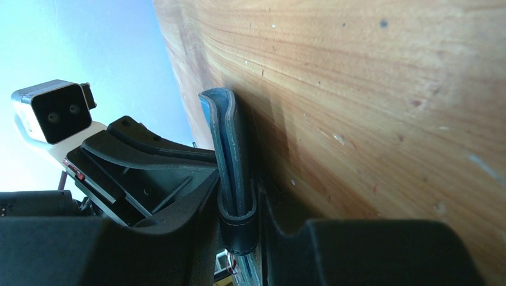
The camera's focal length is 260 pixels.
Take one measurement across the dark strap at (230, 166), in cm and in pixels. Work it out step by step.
Actual span ≈ 8.5 cm
Endpoints: (218, 88), (245, 254)
Span in the image = √((245 - 218)² + (254 - 88)²) = 168 px
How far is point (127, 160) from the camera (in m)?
0.192
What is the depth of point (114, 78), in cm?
58.3
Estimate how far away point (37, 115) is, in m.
0.190
